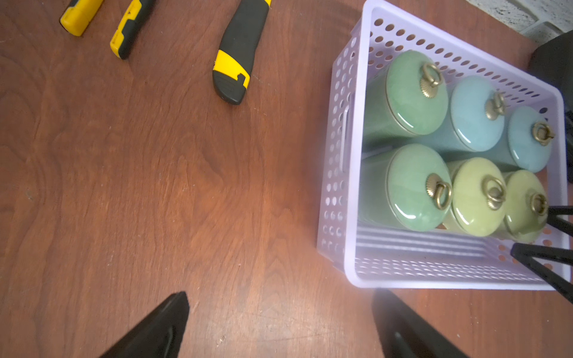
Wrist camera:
The lateral shift required before the jaws line up with the black-and-yellow utility knife located at <241, 36> is 4 centimeters to the left.
The approach-axis offset between the TCP and the black-and-yellow utility knife located at <241, 36> is 20 centimeters.
